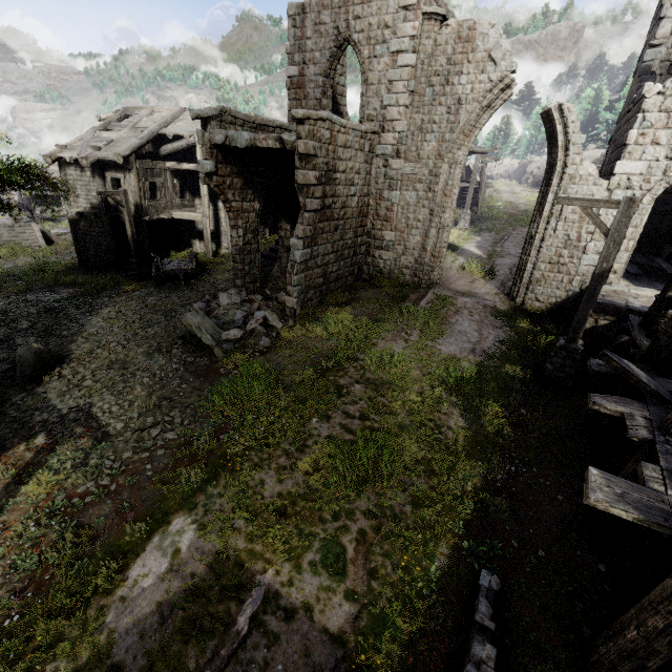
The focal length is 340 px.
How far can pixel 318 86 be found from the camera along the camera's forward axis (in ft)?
47.3

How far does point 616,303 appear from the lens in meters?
10.1

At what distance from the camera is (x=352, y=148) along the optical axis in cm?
1262

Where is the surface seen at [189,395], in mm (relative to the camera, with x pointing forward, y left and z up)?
(8867, 3866, -1566)

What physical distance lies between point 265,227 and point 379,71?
52.1 ft

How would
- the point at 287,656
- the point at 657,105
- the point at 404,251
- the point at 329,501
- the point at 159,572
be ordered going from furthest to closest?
1. the point at 404,251
2. the point at 657,105
3. the point at 329,501
4. the point at 159,572
5. the point at 287,656

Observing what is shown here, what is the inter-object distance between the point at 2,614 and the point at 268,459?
13.8ft

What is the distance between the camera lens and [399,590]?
4.93 m

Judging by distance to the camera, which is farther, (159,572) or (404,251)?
(404,251)

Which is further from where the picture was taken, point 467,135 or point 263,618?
point 467,135

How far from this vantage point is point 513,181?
177 feet

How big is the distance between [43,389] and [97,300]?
707 cm

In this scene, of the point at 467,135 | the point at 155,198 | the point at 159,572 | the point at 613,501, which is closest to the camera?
the point at 613,501

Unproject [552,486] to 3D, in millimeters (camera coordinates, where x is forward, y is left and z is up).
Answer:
(6605, -4263, -2962)

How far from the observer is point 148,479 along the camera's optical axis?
21.9ft

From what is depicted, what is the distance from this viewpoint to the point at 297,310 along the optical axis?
12.5 metres

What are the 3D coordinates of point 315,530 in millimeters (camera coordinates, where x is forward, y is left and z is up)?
(5723, 349, -3317)

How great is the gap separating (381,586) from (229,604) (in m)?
2.21

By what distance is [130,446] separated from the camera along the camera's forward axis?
24.2 ft

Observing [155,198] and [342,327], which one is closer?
[342,327]

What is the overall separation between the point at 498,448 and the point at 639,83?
1371cm

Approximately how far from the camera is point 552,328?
1211cm

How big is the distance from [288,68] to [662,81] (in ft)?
49.7
